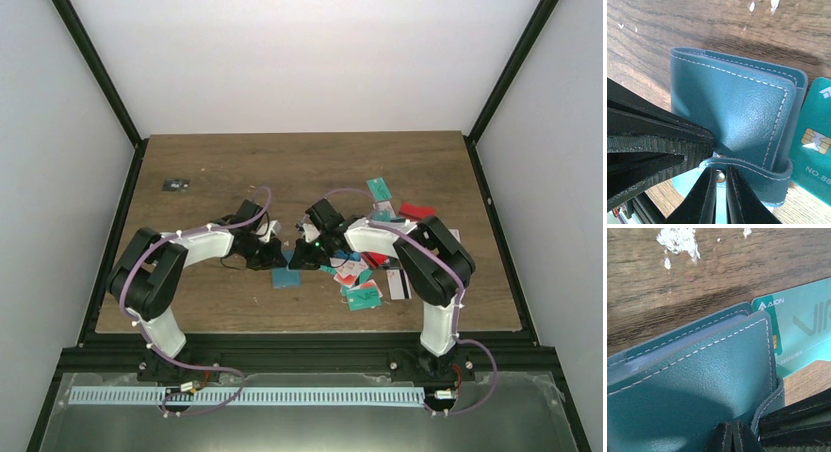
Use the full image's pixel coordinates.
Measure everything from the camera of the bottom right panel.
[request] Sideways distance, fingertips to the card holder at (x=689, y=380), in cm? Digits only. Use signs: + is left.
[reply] +1.5
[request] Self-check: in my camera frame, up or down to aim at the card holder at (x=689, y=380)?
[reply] up
